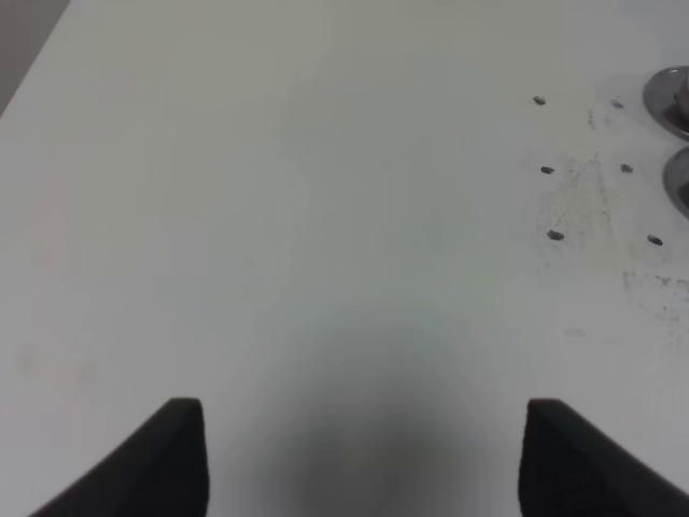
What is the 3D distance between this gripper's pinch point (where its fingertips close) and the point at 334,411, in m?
0.252

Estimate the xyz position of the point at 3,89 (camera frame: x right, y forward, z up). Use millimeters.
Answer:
(-267, 507, 133)

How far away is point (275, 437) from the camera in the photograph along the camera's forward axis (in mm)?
358

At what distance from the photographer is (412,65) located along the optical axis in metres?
0.556

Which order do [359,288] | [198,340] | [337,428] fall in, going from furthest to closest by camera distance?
[359,288]
[198,340]
[337,428]

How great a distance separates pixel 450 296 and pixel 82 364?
225mm

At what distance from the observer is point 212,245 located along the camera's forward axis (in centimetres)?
43.2

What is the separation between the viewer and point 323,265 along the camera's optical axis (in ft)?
1.405

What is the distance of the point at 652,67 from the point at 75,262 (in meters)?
0.495

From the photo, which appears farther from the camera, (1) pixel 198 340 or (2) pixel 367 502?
(1) pixel 198 340

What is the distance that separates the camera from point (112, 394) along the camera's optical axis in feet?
1.202

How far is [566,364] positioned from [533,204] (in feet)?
0.420

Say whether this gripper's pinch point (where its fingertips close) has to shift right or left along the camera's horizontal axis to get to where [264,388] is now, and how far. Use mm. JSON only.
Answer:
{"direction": "left", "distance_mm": 53}

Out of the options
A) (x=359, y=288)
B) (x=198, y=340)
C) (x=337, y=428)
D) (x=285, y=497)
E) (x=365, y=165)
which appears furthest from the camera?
(x=365, y=165)

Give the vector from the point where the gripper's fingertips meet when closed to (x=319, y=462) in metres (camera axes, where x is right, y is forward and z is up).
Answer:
(-0.020, 0.228, -0.077)

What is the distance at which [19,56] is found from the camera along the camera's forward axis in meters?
0.529

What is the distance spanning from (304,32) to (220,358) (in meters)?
0.322

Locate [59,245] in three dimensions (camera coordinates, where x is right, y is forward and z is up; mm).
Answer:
(-188, 425, 11)

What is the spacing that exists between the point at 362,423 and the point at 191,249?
16.1 centimetres

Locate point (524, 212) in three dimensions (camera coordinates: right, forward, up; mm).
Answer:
(124, 466, 36)

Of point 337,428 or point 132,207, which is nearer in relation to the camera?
point 337,428

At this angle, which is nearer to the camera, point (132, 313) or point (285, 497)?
point (285, 497)

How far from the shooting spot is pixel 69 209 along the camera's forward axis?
0.443 m

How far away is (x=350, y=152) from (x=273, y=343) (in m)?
0.171

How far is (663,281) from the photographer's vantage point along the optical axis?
438 mm

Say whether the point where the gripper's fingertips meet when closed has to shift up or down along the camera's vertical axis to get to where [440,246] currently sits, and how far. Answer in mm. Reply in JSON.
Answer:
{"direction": "up", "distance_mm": 41}

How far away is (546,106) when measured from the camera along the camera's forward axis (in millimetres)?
535
